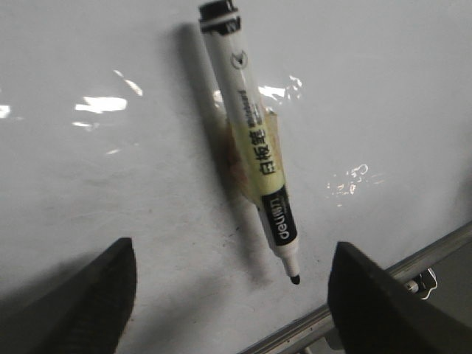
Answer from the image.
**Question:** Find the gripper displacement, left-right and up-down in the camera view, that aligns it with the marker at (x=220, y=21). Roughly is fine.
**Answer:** 0cm left; 7cm up

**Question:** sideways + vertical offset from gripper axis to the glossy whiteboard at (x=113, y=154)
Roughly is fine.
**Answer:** 5cm left; 3cm up

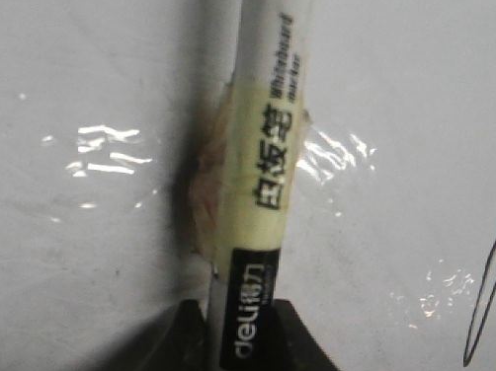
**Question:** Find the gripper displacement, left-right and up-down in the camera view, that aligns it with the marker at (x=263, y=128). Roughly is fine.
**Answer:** 0cm right; 5cm up

